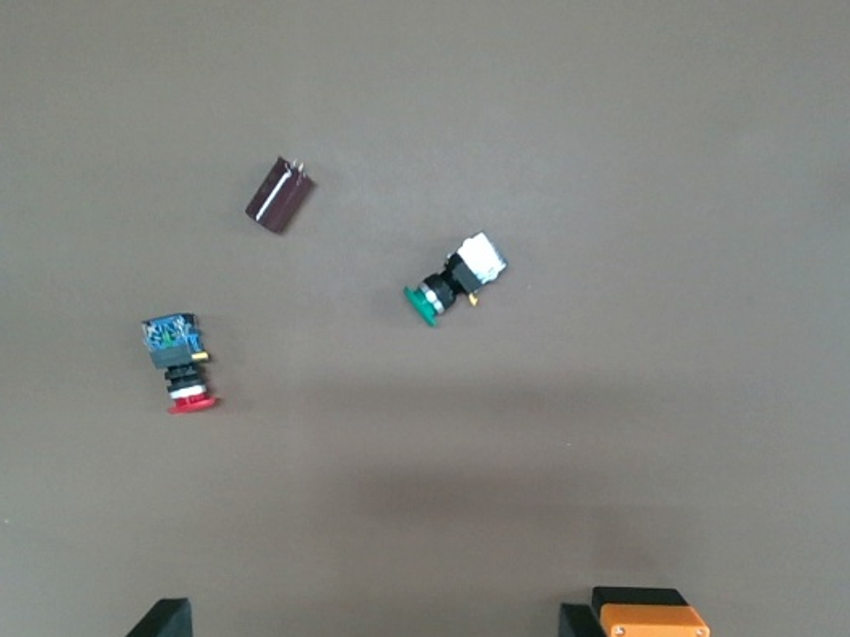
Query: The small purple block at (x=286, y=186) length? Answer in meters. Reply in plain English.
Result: 0.053 m, roughly.
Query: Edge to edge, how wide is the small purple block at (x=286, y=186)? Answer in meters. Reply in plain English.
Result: 0.032 m, roughly.
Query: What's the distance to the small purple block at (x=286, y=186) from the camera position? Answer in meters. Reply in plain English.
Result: It's roughly 0.477 m from the lens.
